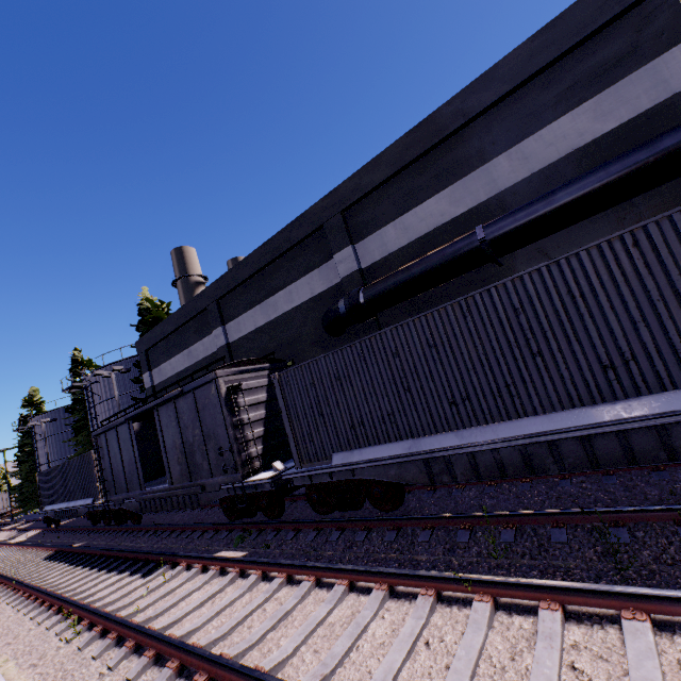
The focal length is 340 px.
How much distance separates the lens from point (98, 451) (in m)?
16.0

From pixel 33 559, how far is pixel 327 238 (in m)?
19.6

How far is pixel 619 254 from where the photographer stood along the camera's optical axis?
5090 mm

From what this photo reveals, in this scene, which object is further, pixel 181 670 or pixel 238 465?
pixel 238 465

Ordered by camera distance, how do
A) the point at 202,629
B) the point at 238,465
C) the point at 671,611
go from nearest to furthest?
the point at 671,611
the point at 202,629
the point at 238,465

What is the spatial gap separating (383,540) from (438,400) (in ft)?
10.3

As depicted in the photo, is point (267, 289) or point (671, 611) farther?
point (267, 289)

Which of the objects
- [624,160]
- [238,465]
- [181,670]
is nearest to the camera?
[181,670]

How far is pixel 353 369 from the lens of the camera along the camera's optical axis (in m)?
7.95

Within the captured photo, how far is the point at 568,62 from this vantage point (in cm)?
918

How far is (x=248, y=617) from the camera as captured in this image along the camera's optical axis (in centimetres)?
565

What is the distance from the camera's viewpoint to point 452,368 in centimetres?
659

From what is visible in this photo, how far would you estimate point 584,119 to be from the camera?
9.03m

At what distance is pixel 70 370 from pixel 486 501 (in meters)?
47.3

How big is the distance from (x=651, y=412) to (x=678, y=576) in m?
1.98

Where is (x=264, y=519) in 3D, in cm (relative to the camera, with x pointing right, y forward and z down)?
(-242, 1085, 571)

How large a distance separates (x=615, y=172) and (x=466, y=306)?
4.97 m

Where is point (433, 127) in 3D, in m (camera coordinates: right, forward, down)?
(3.05, 11.14, -6.98)

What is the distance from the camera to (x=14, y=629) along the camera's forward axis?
8305mm

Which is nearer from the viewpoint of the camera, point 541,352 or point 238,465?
point 541,352

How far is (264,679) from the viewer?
12.4ft

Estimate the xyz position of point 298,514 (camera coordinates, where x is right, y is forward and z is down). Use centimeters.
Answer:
(-128, 1036, 529)

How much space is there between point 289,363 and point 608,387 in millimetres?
12174
